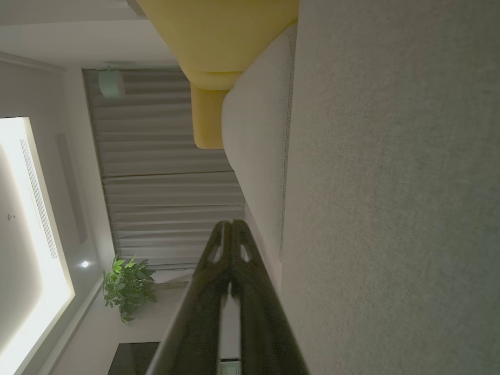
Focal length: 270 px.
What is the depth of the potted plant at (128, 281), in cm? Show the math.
True size ≈ 79.3 cm
Endpoints: (127, 260), (130, 320)
Apparent size = √((130 - 127)² + (320 - 260)²) = 60 px
Depth = focal length × true size / apparent size = 270 × 79.3 / 60 = 356.9 cm
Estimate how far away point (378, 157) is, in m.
0.176
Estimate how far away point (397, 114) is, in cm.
15.7
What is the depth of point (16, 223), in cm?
256.4
